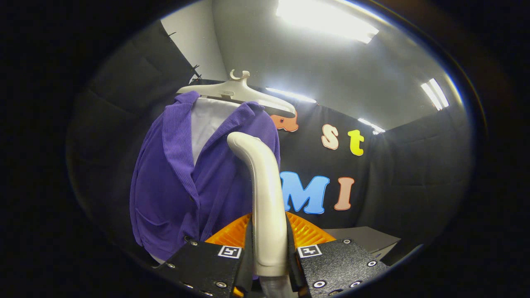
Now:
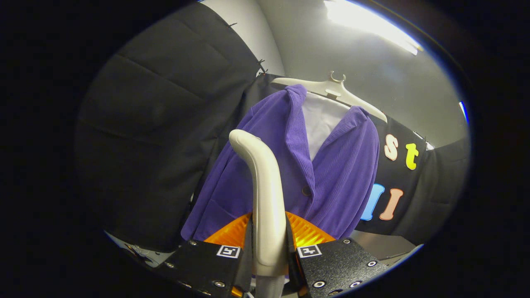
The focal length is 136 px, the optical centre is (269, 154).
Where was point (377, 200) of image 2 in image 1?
[325, 192]
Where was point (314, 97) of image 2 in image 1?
[204, 101]
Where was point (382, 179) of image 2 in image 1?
[323, 170]
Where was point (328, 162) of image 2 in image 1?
[209, 167]
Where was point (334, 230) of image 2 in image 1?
hidden
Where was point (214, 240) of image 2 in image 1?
on the gripper
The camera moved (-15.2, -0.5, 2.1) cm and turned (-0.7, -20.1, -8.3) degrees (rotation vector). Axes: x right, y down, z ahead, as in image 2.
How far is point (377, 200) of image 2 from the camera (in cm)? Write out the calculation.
In image 1: (325, 192)
Lens distortion: too large to triangulate
Estimated depth ≈ 66.7 cm
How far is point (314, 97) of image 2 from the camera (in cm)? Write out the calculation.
In image 1: (204, 101)
Lens distortion: too large to triangulate
Estimated depth ≈ 32.5 cm
